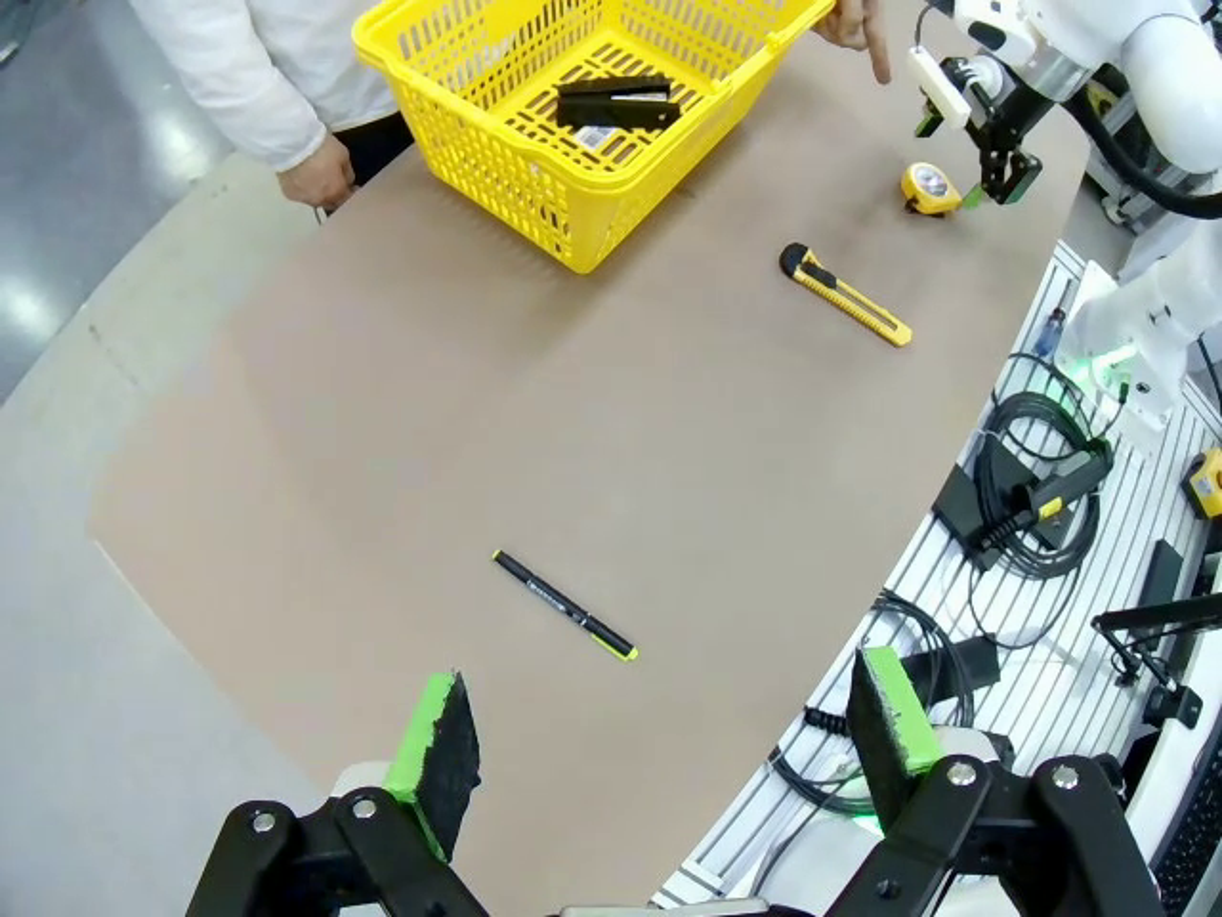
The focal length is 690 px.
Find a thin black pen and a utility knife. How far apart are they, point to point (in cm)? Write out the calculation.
Thin black pen: at (566, 606), depth ≈ 51.8 cm
Utility knife: at (844, 295), depth ≈ 60.7 cm
Difference in the image plane ≈ 36.7 cm
Depth difference = 60.7 − 51.8 = 8.9 cm
Total distance = √(difference in the image plane² + depth difference²) = √(36.7² + 8.9²) = 37.8 cm
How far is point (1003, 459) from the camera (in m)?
0.744
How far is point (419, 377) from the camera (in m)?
0.556
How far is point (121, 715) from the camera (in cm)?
122.9
